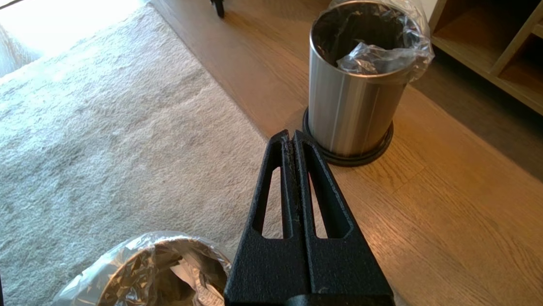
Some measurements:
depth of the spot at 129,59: 1.013 m
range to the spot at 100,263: 0.397 m
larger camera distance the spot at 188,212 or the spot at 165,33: the spot at 165,33
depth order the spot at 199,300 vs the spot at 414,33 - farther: the spot at 414,33
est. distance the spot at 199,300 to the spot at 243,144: 0.436 m
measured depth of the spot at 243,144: 0.820 m
